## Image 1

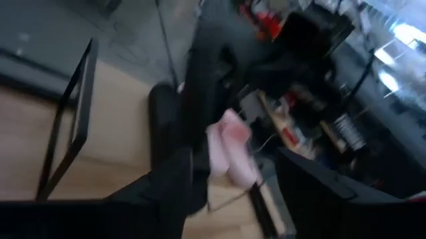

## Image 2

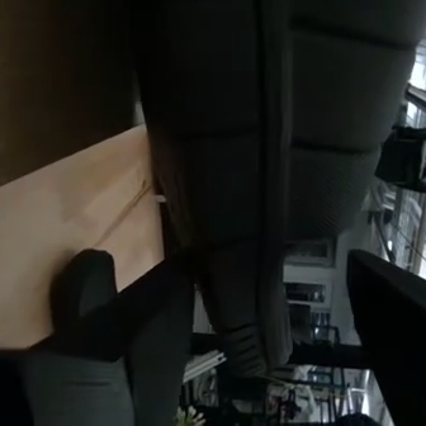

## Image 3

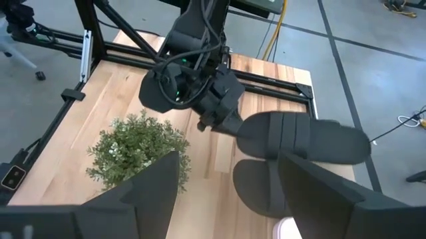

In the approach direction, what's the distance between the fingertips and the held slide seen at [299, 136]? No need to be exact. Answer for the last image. It's 29 centimetres.
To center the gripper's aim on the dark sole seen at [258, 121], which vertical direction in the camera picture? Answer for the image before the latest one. Direction: up.
